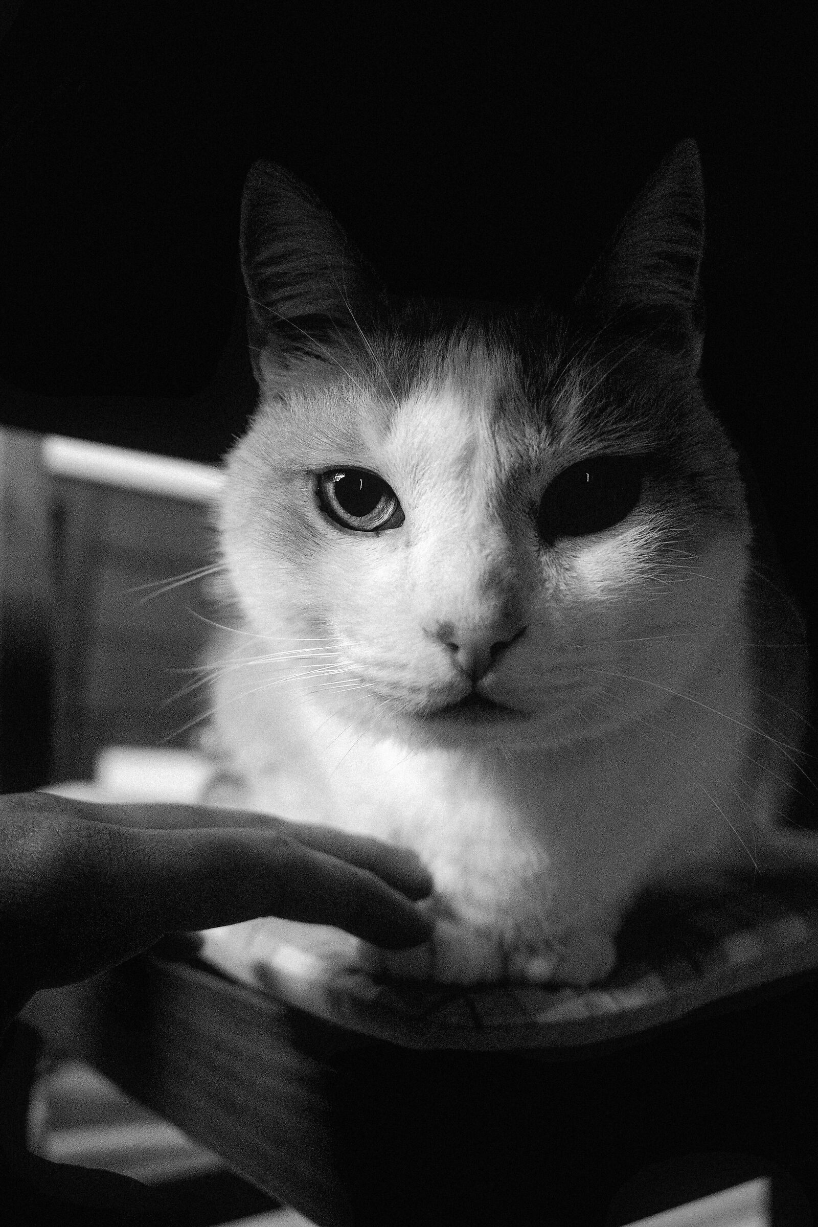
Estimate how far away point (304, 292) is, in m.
0.271
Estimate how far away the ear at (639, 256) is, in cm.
28.5
